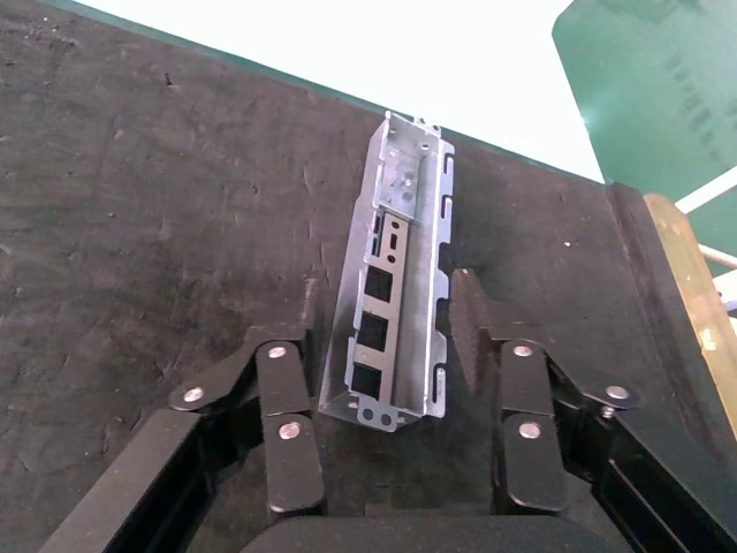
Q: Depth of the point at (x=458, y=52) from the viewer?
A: The depth of the point at (x=458, y=52) is 52.1 cm.
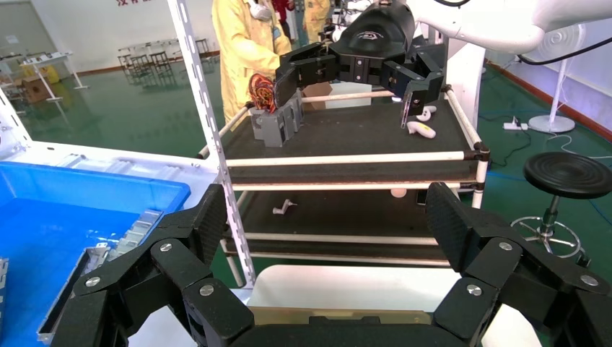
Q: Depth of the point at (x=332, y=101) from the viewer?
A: The depth of the point at (x=332, y=101) is 196.7 cm.
